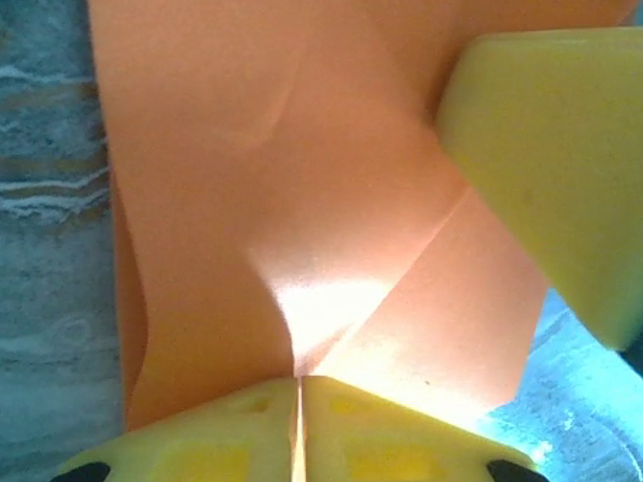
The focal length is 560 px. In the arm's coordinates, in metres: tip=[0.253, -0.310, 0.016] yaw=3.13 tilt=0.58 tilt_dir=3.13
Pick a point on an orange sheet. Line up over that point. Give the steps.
Orange sheet: pixel (288, 4)
Spot straight below the gripper: (291, 402)
Offset right in the picture ≈ -0.002 m
Offset up in the picture ≈ 0.064 m
Picture right, in the arm's axes = (cos(yaw), sin(yaw)) = (cos(3.13), sin(3.13)) = (-1.000, 0.012)
Picture up, in the arm's axes = (-sin(yaw), cos(yaw)) = (-0.012, -1.000)
Move = offset right · picture right + offset up · picture up = -0.002 · (-1.000, 0.012) + 0.064 · (-0.012, -1.000) = (0.001, -0.064) m
Target = tip + move = (0.253, -0.310) + (0.001, -0.064) = (0.254, -0.374) m
Length of the move = √(0.001² + (-0.064)²) = 0.064 m
Lined up already (within 0.02 m)? 0.064 ≥ 0.02, so no
